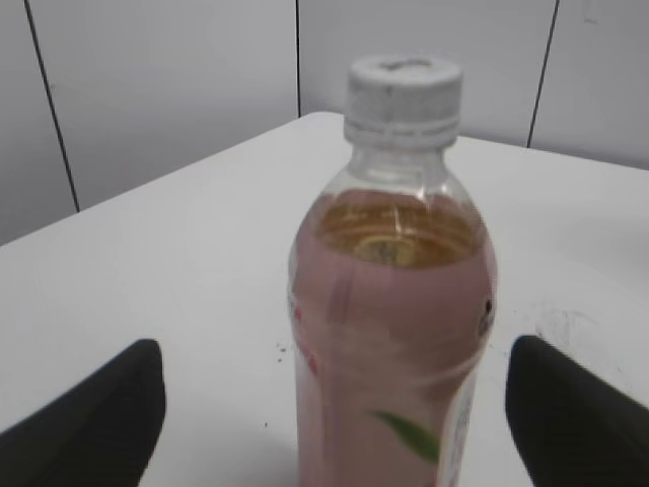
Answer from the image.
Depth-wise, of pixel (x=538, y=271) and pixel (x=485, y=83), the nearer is pixel (x=538, y=271).
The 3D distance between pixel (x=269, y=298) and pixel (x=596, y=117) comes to 19in.
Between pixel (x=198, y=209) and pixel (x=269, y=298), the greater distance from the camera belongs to pixel (x=198, y=209).
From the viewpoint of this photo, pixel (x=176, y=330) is 14in away.
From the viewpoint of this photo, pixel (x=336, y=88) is 31in away.
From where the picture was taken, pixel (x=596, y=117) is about 25in away.
